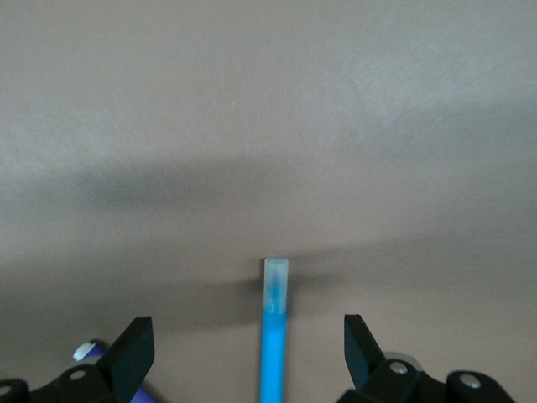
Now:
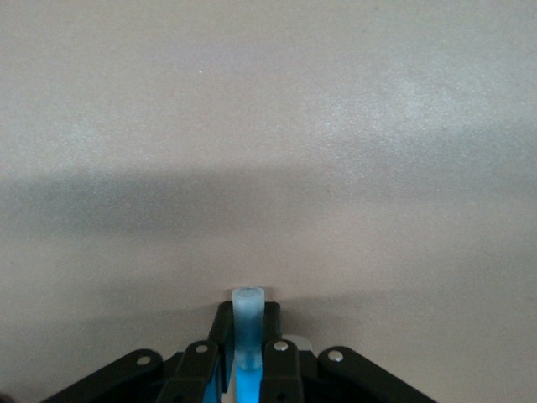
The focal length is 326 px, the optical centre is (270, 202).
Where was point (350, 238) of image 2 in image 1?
[345, 218]
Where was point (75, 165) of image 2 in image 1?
[145, 175]
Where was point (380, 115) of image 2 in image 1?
[364, 129]
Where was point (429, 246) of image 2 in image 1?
[403, 221]
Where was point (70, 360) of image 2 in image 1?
[147, 315]
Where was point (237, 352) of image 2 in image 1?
[268, 302]
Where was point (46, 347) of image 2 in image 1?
[129, 307]
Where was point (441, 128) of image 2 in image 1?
[409, 136]
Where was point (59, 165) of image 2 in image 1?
[133, 176]
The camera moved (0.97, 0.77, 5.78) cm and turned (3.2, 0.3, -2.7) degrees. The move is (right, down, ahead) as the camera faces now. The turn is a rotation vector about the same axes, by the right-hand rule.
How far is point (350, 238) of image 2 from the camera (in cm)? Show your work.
Match in image 1: (345, 218)
Lens distortion: small
Corrected for the turn = (345, 218) rotated by (-3.2, -0.3, 2.7) degrees = (342, 240)
Disparity in x = 342 − 350 = -8 px, too small to triangulate
Estimated depth ≈ 15.0 cm
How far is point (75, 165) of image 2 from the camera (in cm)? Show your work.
Match in image 1: (145, 175)
Lens distortion: small
Corrected for the turn = (145, 175) rotated by (-3.2, -0.3, 2.7) degrees = (144, 187)
Disparity in x = 144 − 75 = 69 px
Pixels from centre = 144 − 270 = -126 px
Depth = (focal length × move right − pixels from centre × move ahead) ÷ disparity = (326 × 0.97 − (-126) × 5.78) ÷ 69 = (316.22 − (-728.28)) ÷ 69 = 1044.5 ÷ 69 = 15.1 cm
